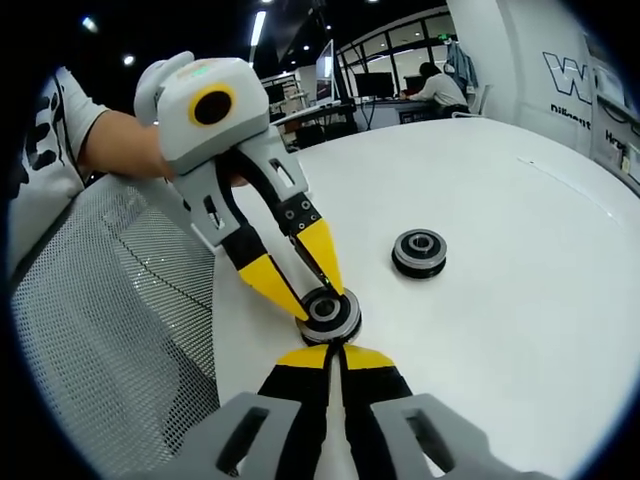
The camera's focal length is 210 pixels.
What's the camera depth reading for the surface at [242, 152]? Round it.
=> Depth: 5 inches.
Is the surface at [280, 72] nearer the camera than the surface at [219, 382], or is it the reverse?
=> The surface at [219, 382] sits closer.
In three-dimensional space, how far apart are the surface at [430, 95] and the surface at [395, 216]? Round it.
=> That's roughly 81 inches.
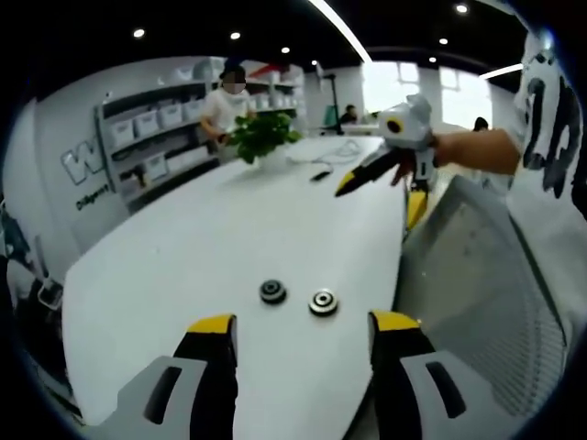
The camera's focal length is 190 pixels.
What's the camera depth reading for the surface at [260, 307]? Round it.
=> Depth: 11 inches.
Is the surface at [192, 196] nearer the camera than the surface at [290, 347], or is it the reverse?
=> The surface at [290, 347] sits closer.
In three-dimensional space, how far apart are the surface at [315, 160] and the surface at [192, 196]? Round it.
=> That's roughly 26 inches.
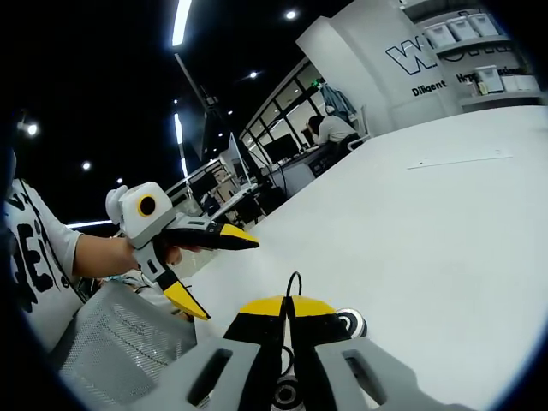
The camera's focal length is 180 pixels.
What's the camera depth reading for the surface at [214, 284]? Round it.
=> Depth: 15 inches.
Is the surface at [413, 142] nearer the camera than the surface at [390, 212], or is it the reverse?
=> The surface at [390, 212] sits closer.
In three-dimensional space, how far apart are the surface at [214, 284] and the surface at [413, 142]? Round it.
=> That's roughly 30 inches.
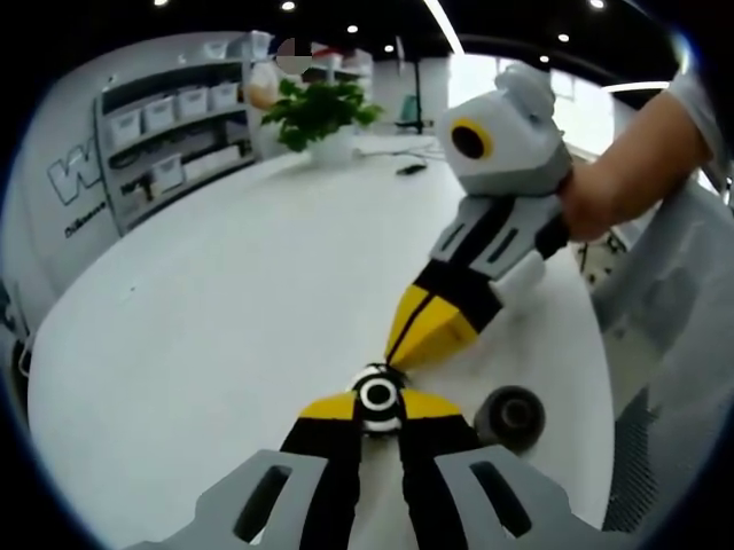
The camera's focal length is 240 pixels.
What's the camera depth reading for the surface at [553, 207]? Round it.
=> Depth: 4 inches.
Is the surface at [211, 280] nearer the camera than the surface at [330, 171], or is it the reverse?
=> The surface at [211, 280] sits closer.
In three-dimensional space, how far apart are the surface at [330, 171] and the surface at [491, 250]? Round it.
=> That's roughly 25 inches.
